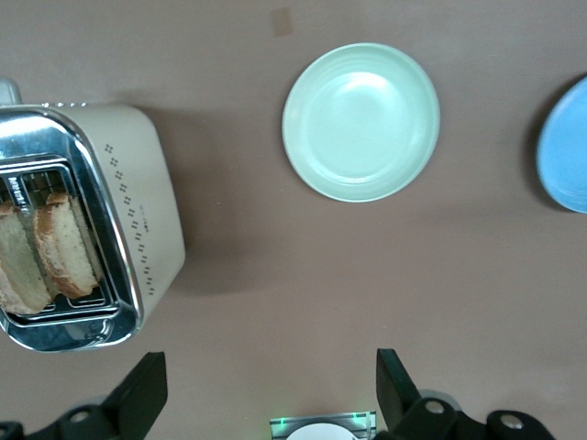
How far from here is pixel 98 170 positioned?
319 mm

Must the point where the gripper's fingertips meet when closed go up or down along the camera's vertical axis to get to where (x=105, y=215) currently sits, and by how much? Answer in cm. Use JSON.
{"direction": "up", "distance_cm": 7.0}

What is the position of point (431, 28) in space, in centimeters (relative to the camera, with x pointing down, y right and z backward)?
(-24.4, 16.9, -44.1)

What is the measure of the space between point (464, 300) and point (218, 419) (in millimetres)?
479

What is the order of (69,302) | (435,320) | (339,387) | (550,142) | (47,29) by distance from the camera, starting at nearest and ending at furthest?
(69,302), (47,29), (550,142), (435,320), (339,387)

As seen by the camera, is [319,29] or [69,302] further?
[319,29]

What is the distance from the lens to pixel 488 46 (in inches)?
17.65

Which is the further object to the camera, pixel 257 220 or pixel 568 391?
pixel 568 391

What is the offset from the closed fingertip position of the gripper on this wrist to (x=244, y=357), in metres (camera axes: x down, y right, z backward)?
(0.163, -0.077, -0.434)

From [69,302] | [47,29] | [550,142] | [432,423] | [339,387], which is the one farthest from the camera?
[339,387]

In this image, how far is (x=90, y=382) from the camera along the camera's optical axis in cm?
61.4

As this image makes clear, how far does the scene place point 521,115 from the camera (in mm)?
476

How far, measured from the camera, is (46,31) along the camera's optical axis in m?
0.43

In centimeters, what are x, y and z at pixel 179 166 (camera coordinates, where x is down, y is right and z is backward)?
(-8.0, -16.2, -49.1)

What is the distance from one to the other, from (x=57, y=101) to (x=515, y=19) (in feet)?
1.95

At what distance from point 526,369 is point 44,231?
28.94 inches

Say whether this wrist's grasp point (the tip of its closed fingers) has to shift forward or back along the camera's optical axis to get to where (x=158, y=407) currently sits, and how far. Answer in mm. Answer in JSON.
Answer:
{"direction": "back", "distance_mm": 22}

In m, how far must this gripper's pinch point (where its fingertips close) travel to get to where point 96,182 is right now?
0.25

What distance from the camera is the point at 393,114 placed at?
1.529 ft

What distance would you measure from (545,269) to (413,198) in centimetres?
25.0

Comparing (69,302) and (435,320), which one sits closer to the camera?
(69,302)

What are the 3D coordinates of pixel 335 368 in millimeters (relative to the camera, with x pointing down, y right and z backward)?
(249, 67, -609)

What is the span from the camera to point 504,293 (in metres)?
0.57

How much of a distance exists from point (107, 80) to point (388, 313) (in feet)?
1.73

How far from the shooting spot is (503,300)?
57.0 cm

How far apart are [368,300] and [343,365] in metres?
0.13

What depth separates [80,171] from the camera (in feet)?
1.02
